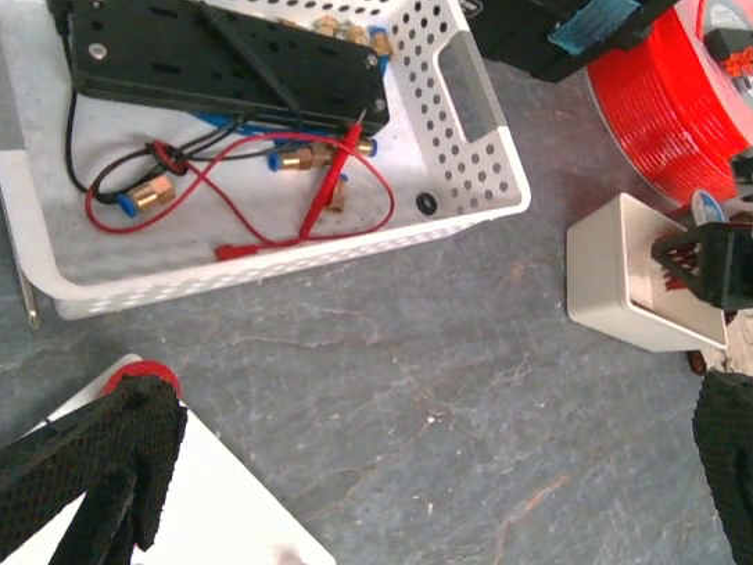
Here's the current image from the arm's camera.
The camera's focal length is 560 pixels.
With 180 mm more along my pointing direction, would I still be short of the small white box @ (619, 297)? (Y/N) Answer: Y
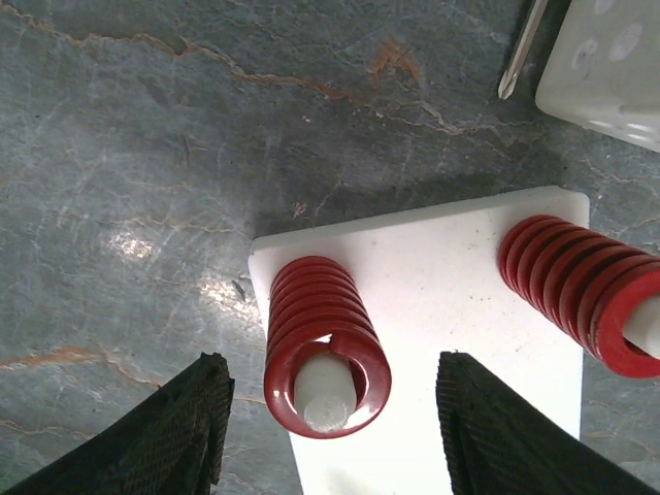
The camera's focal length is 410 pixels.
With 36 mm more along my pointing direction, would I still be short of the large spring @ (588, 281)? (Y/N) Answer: N
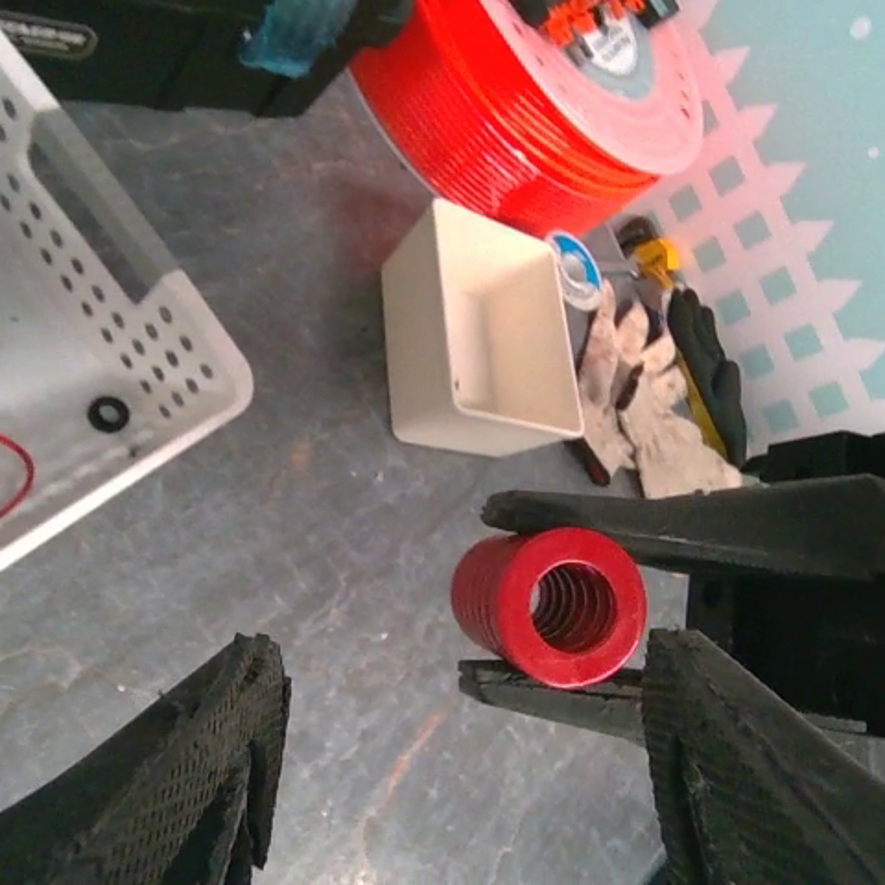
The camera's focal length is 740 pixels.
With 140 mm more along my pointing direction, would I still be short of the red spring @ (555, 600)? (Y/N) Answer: N
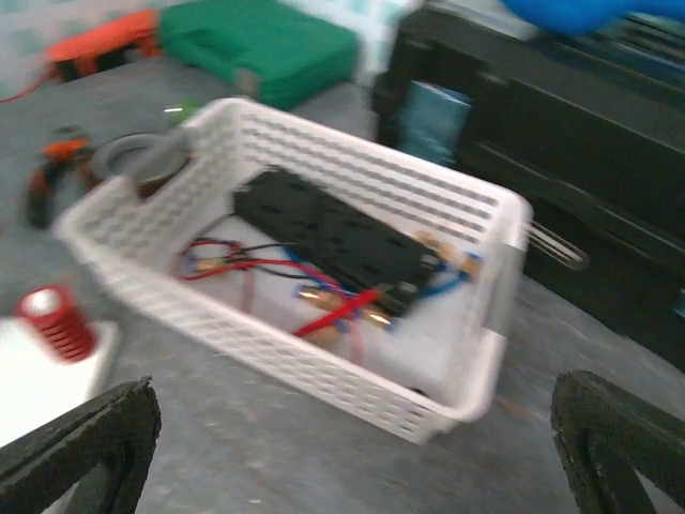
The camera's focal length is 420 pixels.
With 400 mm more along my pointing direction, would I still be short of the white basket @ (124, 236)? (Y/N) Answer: N
